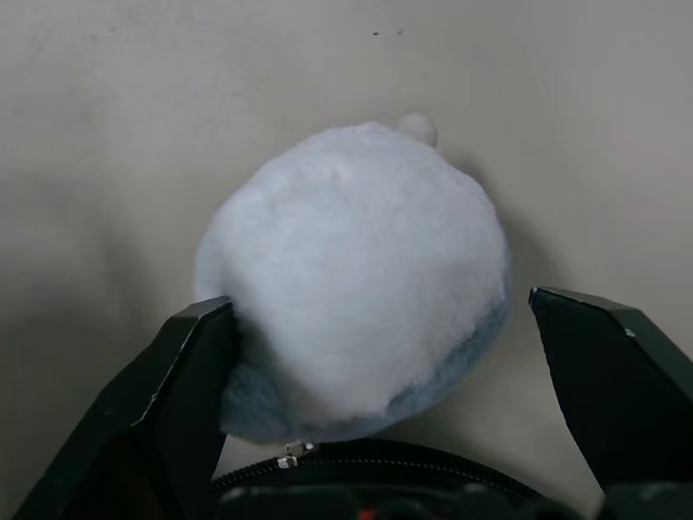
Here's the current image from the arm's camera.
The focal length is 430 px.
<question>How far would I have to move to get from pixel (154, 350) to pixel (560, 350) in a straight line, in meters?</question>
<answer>0.08 m</answer>
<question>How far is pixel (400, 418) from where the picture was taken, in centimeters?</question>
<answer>9 cm</answer>
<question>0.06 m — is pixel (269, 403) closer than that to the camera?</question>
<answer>no</answer>
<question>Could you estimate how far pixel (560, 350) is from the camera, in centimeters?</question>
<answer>9 cm</answer>
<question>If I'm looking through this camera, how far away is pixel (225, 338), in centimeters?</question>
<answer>8 cm</answer>
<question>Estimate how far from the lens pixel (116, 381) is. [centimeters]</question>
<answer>7 cm</answer>
